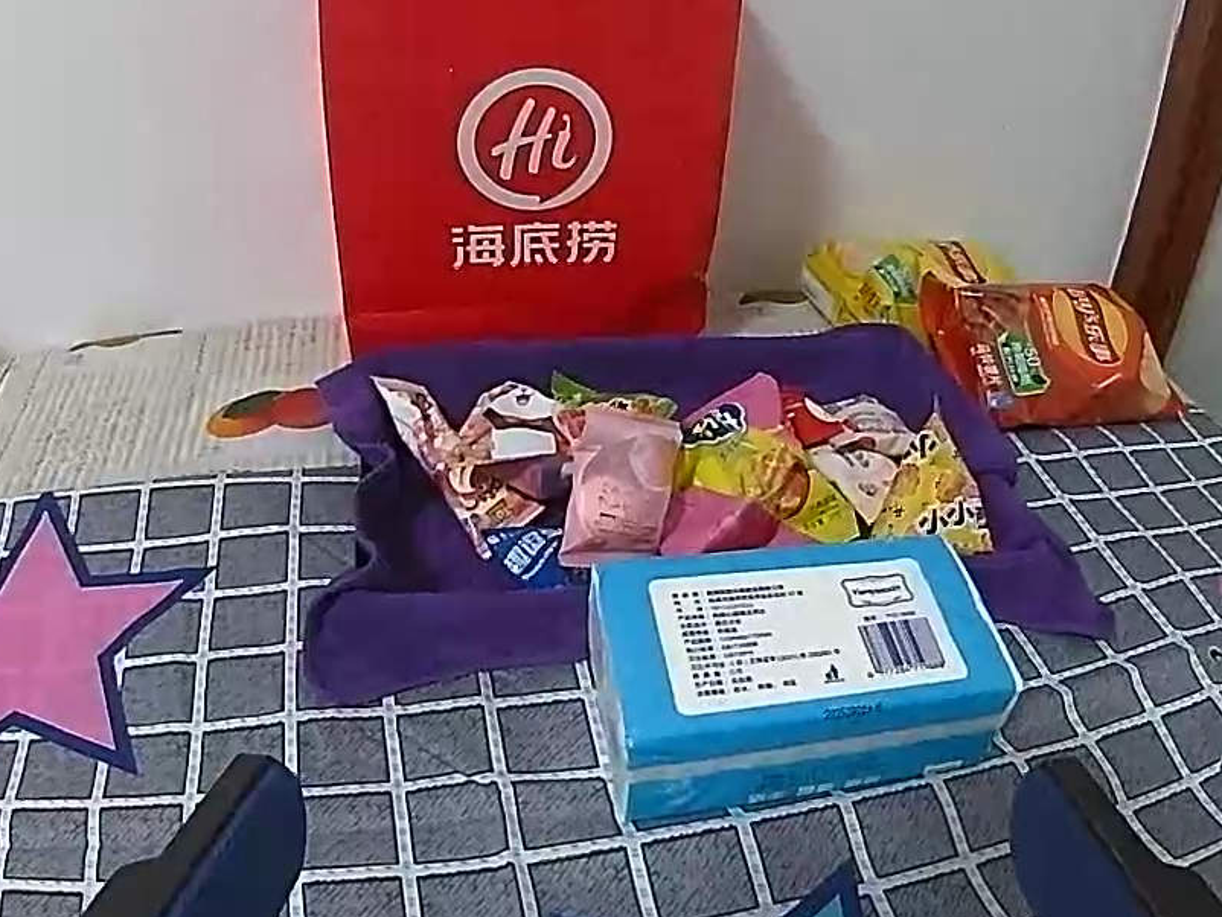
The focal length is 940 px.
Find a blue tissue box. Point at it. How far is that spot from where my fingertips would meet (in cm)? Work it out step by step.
Where the fingertips would meet: at (654, 753), depth ≈ 13.1 cm
Blue tissue box: at (753, 677), depth ≈ 33.6 cm
Ahead = object depth - fingertip depth = 33.6 - 13.1 = 20.5 cm
Right of the fingertips ≈ 3.5 cm
Down from the fingertips ≈ 2.6 cm
Distance = √(ahead² + right² + down²) = √(20.5² + 3.5² + 2.6²) = 21.0 cm
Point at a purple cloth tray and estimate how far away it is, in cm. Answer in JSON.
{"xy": [424, 608], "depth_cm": 37.9}
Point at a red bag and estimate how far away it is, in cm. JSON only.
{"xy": [524, 79], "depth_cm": 45.9}
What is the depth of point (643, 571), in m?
0.371
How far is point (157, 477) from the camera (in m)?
0.477
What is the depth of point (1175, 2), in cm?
64.4
